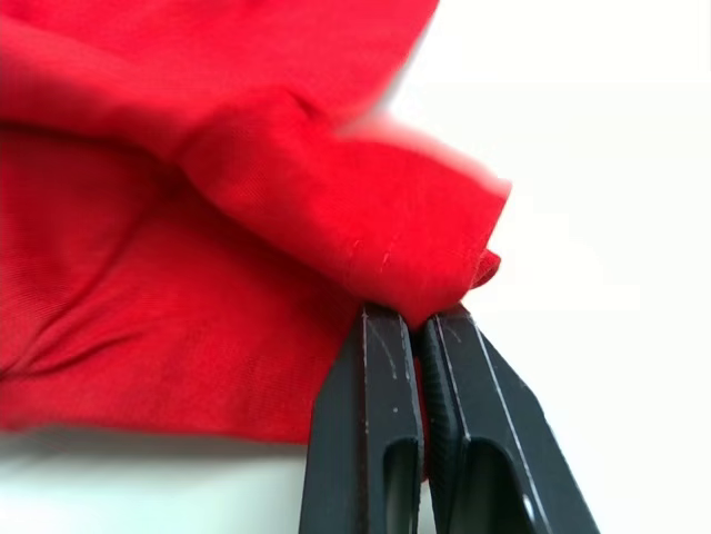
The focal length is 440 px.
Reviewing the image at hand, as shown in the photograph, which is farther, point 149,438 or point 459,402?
point 149,438

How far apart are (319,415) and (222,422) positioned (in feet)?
0.12

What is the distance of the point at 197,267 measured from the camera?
103 mm

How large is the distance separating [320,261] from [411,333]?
0.02 m

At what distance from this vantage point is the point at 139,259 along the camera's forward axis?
4.12 inches

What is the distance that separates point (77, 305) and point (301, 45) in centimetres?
10.1

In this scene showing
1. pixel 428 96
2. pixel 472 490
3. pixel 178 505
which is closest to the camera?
pixel 472 490

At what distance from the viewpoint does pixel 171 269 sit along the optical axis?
0.340ft

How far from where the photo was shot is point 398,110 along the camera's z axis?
141 millimetres

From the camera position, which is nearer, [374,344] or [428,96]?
[374,344]

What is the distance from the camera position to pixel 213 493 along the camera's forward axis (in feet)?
0.29

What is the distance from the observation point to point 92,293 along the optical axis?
100 mm

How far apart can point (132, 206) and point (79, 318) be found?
0.03 m

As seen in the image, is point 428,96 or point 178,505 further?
point 428,96

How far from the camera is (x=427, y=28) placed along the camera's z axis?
16.0cm

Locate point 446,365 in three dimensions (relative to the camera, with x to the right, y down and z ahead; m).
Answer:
(0.014, 0.015, 0.067)

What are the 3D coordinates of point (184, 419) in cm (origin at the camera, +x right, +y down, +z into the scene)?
(-3.5, 3.1, 8.9)

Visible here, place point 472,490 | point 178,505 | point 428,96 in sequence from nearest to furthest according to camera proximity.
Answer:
point 472,490, point 178,505, point 428,96

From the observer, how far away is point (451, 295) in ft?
0.25

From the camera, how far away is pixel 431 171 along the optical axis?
0.09 meters

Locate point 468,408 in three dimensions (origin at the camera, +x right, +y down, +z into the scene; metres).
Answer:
(0.016, 0.020, 0.061)

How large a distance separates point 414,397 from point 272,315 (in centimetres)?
4.5

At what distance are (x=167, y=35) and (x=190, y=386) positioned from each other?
108 mm
